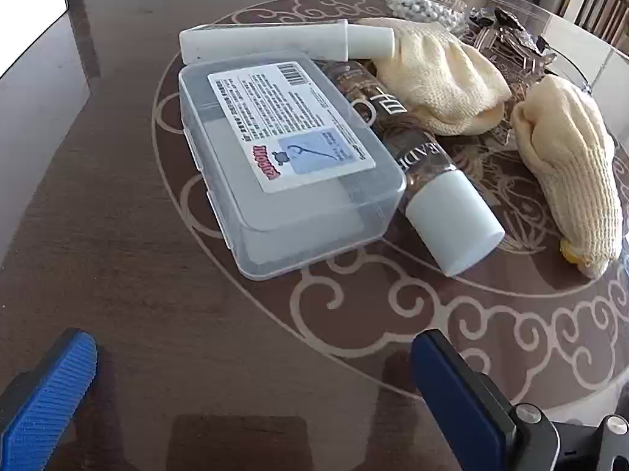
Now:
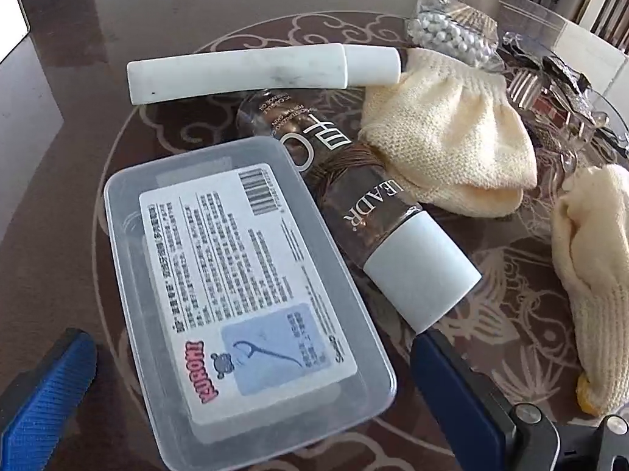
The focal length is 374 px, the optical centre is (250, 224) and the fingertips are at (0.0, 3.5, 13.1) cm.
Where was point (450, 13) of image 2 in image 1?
out of view
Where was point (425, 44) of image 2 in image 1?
[404, 15]
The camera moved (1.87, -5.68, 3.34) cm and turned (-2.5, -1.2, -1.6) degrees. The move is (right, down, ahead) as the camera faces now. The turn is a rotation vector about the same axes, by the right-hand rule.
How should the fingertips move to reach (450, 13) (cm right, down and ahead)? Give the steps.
Same point in image 1: out of view, so can't triangulate
Depth by eye ≈ 20.8 cm
Right of the camera ≈ 14.3 cm
Down from the camera ≈ -15.1 cm
From the fingertips = (right, down, depth) − fingertips = (14.3, -15.1, 20.8) − (0.0, 3.5, 13.1) = (14.3, -18.6, 7.7) cm
Between the fingers? no
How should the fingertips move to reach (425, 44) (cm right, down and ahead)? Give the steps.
Same point in image 1: (404, 15)
Lens distortion: too large to triangulate
Depth by eye ≈ 20.1 cm
Right of the camera ≈ 11.2 cm
Down from the camera ≈ -11.6 cm
From the fingertips = (right, down, depth) − fingertips = (11.2, -11.6, 20.1) − (0.0, 3.5, 13.1) = (11.2, -15.1, 7.0) cm
Between the fingers? no
